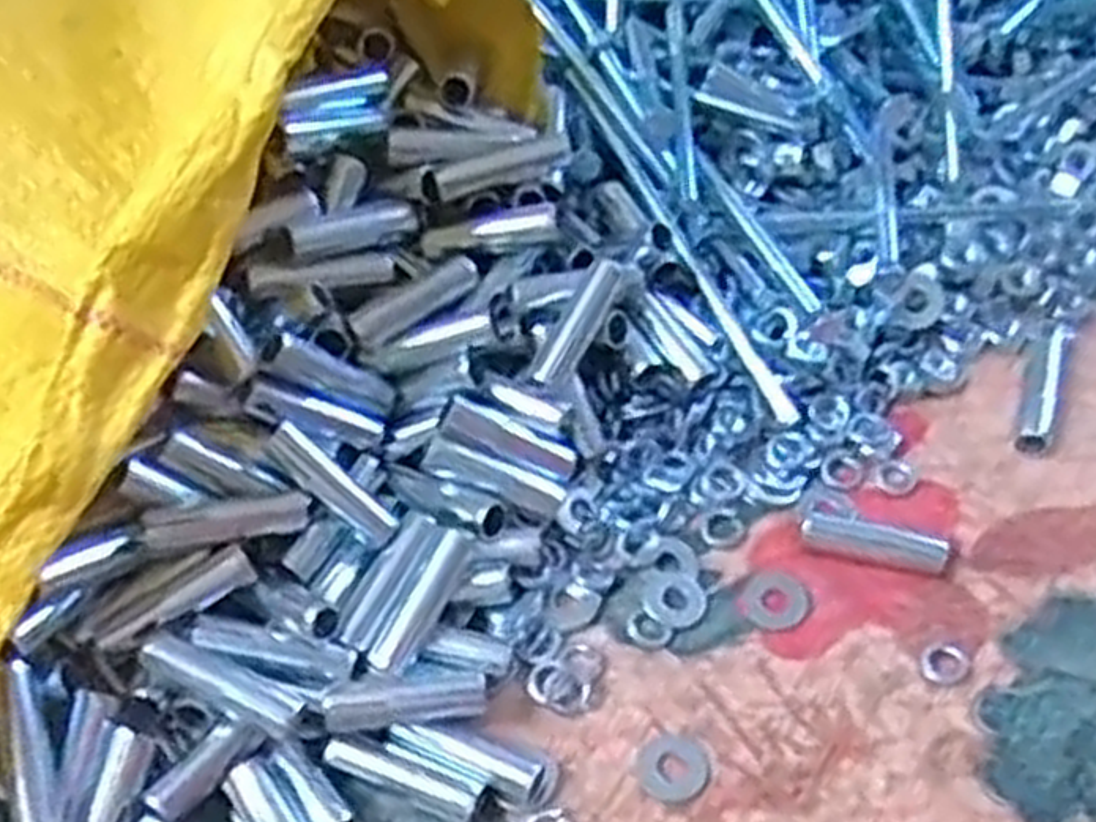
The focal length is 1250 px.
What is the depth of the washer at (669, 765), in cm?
33.8
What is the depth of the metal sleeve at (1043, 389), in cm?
41.1
